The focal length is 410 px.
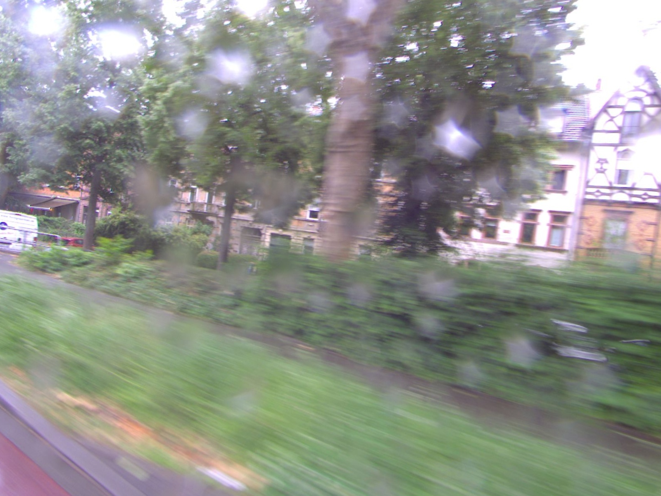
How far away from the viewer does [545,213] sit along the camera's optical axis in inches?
1060

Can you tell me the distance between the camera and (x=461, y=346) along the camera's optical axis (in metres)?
5.46

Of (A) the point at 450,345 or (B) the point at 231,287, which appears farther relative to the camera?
(B) the point at 231,287

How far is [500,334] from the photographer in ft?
17.1

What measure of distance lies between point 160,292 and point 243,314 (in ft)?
8.27

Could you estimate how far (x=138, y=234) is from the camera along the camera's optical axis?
32.6 metres

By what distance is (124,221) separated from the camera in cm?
3364

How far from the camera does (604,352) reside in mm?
5110

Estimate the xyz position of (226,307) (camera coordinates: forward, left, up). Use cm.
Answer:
(768, 197, -109)

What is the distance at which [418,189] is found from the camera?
1742cm

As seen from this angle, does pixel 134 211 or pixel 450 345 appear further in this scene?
pixel 134 211

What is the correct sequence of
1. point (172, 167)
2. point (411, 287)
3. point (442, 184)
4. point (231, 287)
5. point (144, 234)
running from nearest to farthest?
point (411, 287) → point (231, 287) → point (442, 184) → point (172, 167) → point (144, 234)

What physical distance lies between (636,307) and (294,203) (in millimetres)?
17492

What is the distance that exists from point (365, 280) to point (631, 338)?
323cm

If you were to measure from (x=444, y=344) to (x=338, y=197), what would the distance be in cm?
273

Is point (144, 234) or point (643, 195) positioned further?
point (144, 234)

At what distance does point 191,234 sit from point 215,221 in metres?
4.34

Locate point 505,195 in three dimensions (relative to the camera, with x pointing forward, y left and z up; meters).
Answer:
(14.14, -6.03, 1.73)

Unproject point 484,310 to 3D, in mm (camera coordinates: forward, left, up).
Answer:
(5027, -1905, -745)

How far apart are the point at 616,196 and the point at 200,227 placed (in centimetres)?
3041

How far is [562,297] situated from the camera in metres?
4.81

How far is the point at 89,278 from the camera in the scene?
9.59m

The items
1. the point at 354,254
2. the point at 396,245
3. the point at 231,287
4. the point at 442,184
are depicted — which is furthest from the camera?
the point at 442,184
